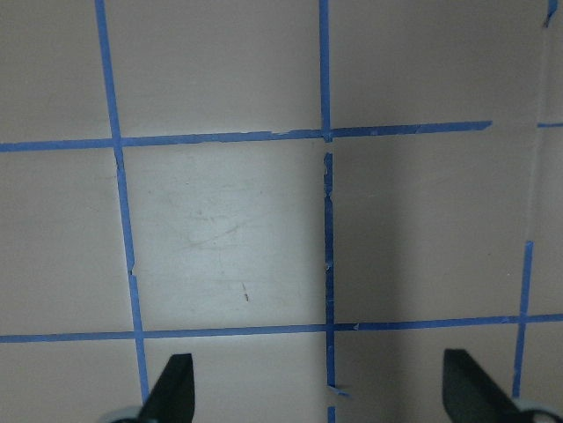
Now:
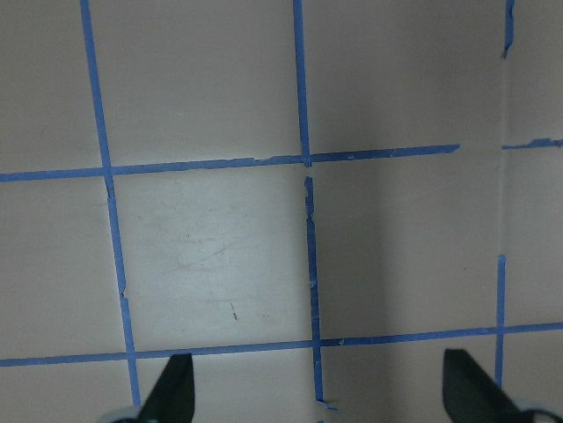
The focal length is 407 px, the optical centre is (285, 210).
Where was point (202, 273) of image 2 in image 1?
[214, 252]
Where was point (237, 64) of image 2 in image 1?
[255, 30]
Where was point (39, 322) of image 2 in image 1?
[45, 298]
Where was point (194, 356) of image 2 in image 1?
[204, 338]
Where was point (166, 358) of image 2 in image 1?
[175, 338]
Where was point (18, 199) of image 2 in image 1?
[23, 170]
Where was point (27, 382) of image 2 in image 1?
[33, 359]
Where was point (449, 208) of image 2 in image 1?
[475, 190]
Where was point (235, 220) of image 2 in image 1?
[249, 197]
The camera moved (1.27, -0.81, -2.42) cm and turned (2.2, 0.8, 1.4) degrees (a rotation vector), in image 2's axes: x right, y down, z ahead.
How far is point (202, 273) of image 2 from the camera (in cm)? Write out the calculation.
In image 1: (214, 252)
Lens distortion: small
With the camera's turn undone = (214, 252) rotated by (-2.2, -0.8, -1.4) degrees = (209, 270)
Disparity in x = 209 - 202 = 7 px, too small to triangulate
Depth by eye ≈ 51.3 cm
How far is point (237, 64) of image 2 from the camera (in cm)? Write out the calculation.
In image 1: (255, 30)
Lens distortion: small
With the camera's turn undone = (255, 30) rotated by (-2.2, -0.8, -1.4) degrees = (246, 49)
Disparity in y = 49 - 64 = -15 px
Pixels from centre = 49 - 210 = -161 px
Depth = (focal length × move down - pixels from centre × move ahead) / disparity = (407 × (-0.81) - (-161) × (-2.42)) / (-15) = (-329.67 - 389.62) / (-15) = -719.29 / (-15) = 48.0 cm
